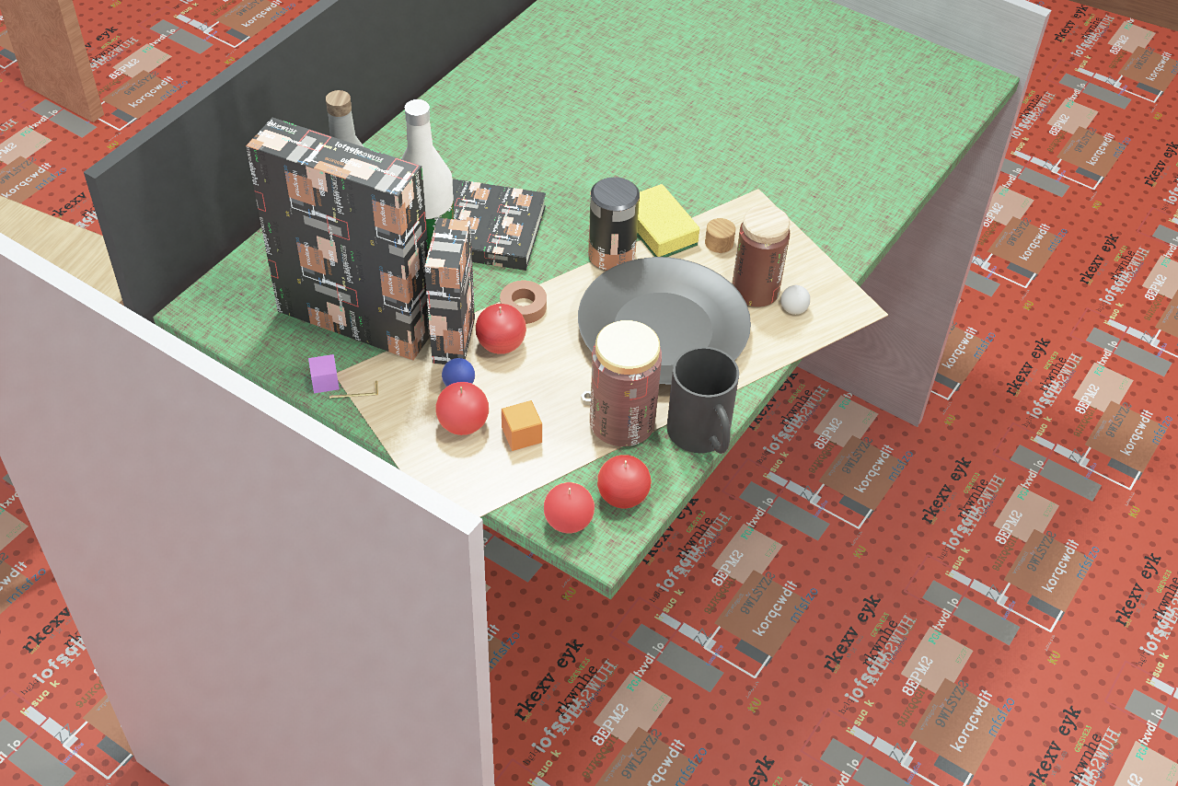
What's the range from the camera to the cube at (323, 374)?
around 6.2ft
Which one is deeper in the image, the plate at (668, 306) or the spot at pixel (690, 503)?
the spot at pixel (690, 503)
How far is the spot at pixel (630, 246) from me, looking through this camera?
around 6.7ft
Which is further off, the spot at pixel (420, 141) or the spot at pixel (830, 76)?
the spot at pixel (830, 76)
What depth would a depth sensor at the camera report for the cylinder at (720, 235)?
around 6.8ft
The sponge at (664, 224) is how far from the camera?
around 6.9ft
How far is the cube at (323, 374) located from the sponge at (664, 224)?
around 1.7ft
